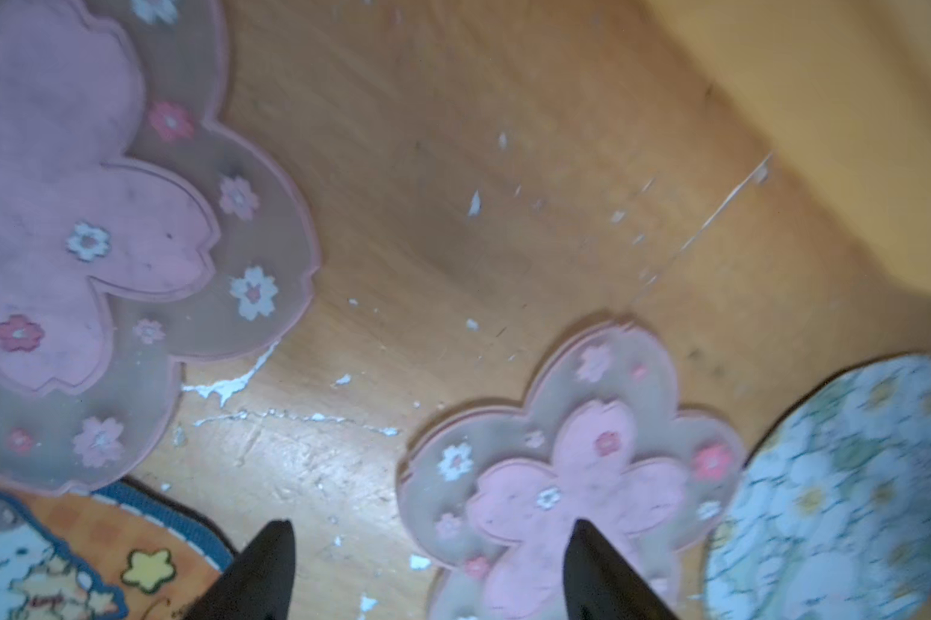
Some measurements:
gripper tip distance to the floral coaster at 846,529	26 cm
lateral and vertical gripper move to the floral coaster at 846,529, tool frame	23 cm to the right, then 10 cm down
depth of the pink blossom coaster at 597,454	17 cm
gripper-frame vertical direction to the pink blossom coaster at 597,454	down
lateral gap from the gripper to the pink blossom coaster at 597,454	8 cm to the right
